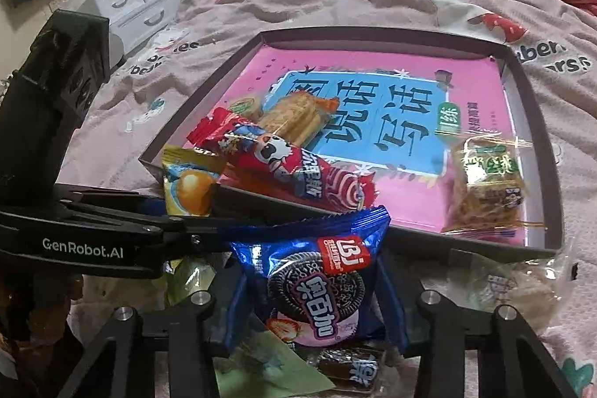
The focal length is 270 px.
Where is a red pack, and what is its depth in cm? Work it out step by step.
Location: (223, 133)
Opposite edges: (274, 182), (291, 144)
Size in the image = sqrt((291 - 274)^2 + (182 - 144)^2) = 42 px
True size: about 2.2 cm
Depth = focal length * true size / size in the image = 270 * 2.2 / 42 = 14.1 cm
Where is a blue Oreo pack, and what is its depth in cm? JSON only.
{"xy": [311, 272], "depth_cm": 9.8}
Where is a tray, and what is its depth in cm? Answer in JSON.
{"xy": [399, 83], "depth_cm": 23.4}
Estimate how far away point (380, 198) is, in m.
0.164
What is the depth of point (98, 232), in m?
0.073
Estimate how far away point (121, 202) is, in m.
0.144
